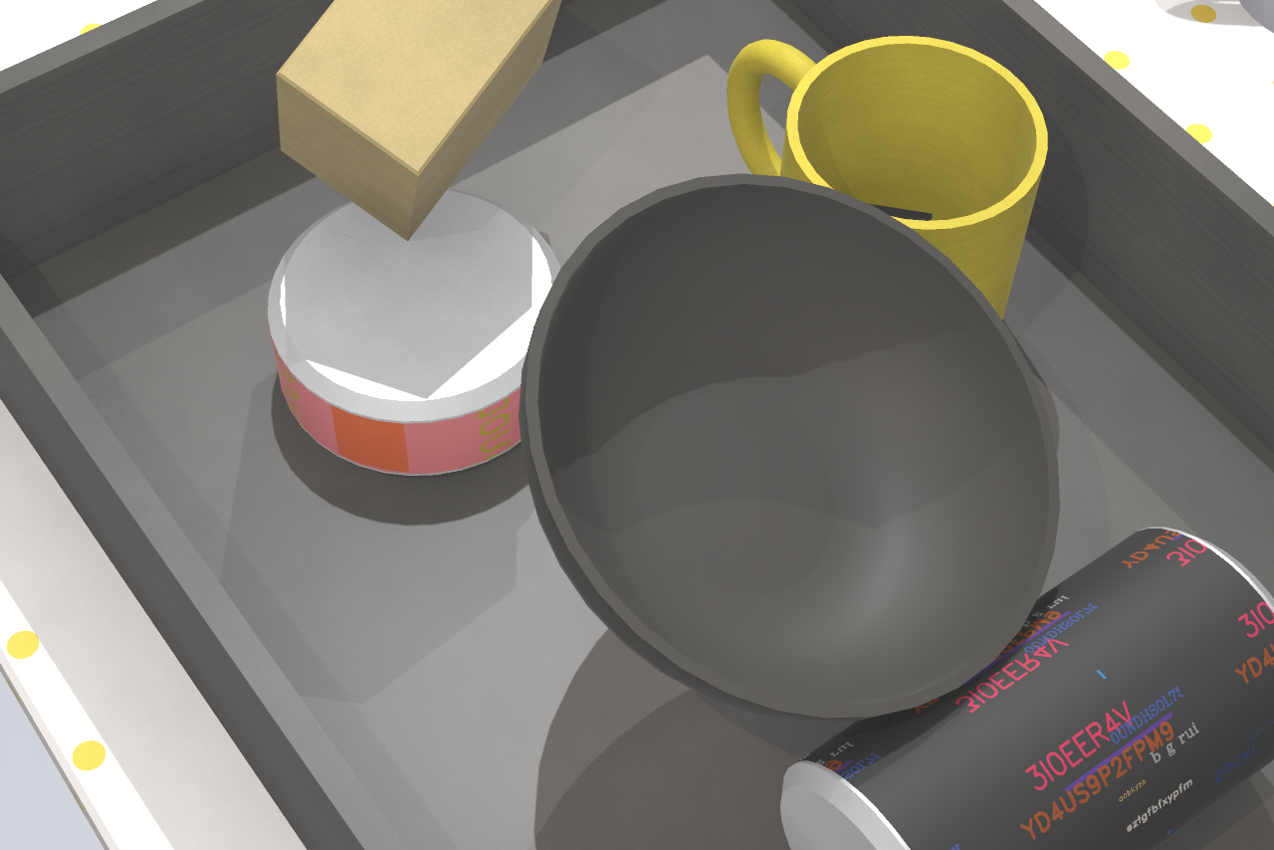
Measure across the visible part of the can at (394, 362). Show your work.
Physical size ≈ 7.8 cm
Opposite edges: (370, 468), (431, 210)
Apparent size = √((431 − 370)² + (468 − 210)²) = 265 px
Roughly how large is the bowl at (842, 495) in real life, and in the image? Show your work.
Physical size ≈ 13.9 cm
Opposite edges: (559, 271), (1016, 633)
Apparent size = √((1016 − 559)² + (633 − 271)²) = 583 px
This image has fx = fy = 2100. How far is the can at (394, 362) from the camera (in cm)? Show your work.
Depth = focal length × physical size / apparent size = 2100 × 7.8 / 265 = 61.8 cm
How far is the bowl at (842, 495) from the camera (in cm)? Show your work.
Depth = focal length × physical size / apparent size = 2100 × 13.9 / 583 = 50.1 cm
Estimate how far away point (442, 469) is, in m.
0.597
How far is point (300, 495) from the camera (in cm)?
59.8
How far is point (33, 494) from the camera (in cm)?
60.0
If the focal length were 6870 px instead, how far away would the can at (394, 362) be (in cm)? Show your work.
Depth = focal length × physical size / apparent size = 6870 × 7.8 / 265 = 202.2 cm
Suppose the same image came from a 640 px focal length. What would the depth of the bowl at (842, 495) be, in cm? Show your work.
Depth = focal length × physical size / apparent size = 640 × 13.9 / 583 = 15.3 cm
